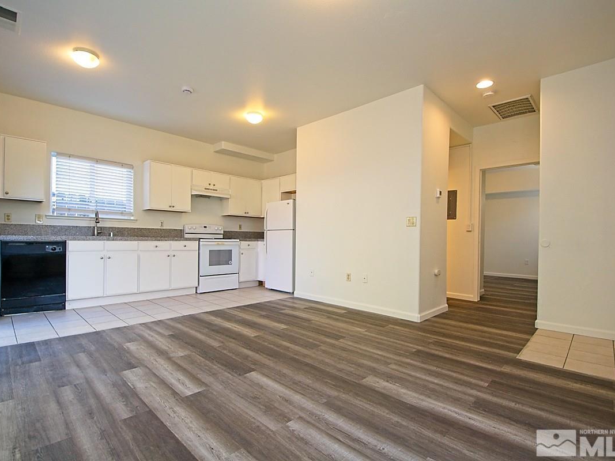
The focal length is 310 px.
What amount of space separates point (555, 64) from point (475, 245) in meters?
2.57

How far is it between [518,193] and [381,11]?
751cm

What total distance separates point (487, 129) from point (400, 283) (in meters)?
3.04

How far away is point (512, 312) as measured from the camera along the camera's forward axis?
14.1 feet

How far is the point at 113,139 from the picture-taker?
485cm

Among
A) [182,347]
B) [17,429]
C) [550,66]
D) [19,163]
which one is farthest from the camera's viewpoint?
[19,163]

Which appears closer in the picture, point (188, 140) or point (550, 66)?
point (550, 66)

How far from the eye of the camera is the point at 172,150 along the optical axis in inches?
218

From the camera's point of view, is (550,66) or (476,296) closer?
(550,66)

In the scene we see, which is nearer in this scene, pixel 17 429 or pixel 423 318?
pixel 17 429

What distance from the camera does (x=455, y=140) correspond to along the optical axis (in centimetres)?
490

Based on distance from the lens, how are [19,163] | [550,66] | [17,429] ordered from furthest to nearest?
[19,163], [550,66], [17,429]

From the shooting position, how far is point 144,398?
1.84 meters

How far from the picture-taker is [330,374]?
2.22m

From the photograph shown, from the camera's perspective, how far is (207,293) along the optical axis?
17.5ft

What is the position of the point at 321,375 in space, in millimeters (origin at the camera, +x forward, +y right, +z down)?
(2207, 101, 1031)

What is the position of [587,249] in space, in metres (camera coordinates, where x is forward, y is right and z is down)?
(3.27, 2.91, 0.19)

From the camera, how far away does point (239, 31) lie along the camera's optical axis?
273 centimetres

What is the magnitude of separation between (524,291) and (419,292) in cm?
377

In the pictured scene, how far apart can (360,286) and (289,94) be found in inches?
106

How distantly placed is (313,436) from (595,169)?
3778mm

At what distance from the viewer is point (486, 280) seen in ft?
24.7

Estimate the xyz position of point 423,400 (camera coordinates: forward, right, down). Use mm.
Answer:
(1888, 700, 1027)
